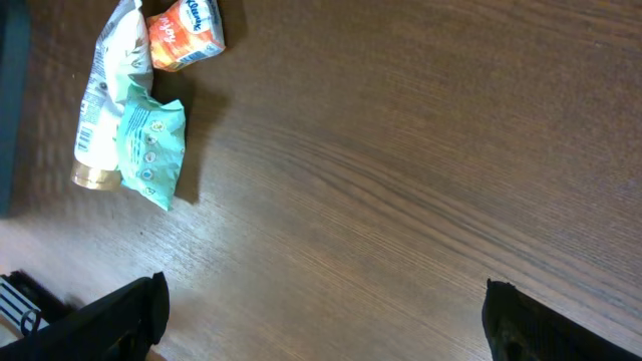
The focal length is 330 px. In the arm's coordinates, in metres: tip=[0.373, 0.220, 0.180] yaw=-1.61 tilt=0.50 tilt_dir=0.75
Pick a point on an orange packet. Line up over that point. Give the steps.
Orange packet: at (186, 29)
Spot straight below the gripper: (400, 204)
Gap right in the image ≈ -0.192 m
Gap up in the image ≈ 0.155 m
Image right, in the arm's axes = (cos(yaw), sin(yaw)) = (cos(-1.61), sin(-1.61)) = (-0.039, -0.999)
Image up, in the arm's axes = (-sin(yaw), cos(yaw)) = (0.999, -0.039)
Move = gap right × image right + gap up × image up = -0.192 × (-0.039, -0.999) + 0.155 × (0.999, -0.039) = (0.162, 0.186) m
New position = tip + move = (0.373, 0.220) + (0.162, 0.186) = (0.535, 0.406) m
Length of the move = √(0.162² + 0.186²) = 0.247 m
Lined up before moving (within 0.02 m)? 0.247 ≥ 0.02, so no
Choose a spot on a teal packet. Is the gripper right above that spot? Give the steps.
Teal packet: at (150, 135)
Spot straight below the gripper: (400, 204)
Gap right in the image ≈ -0.229 m
Gap up in the image ≈ 0.057 m
Image right, in the arm's axes = (cos(yaw), sin(yaw)) = (cos(-1.61), sin(-1.61)) = (-0.039, -0.999)
Image up, in the arm's axes = (-sin(yaw), cos(yaw)) = (0.999, -0.039)
Move = gap right × image right + gap up × image up = -0.229 × (-0.039, -0.999) + 0.057 × (0.999, -0.039) = (0.066, 0.227) m
New position = tip + move = (0.373, 0.220) + (0.066, 0.227) = (0.439, 0.447) m
Length of the move = √(0.066² + 0.227²) = 0.236 m
Lined up (within 0.02 m)? 0.236 ≥ 0.02, so no
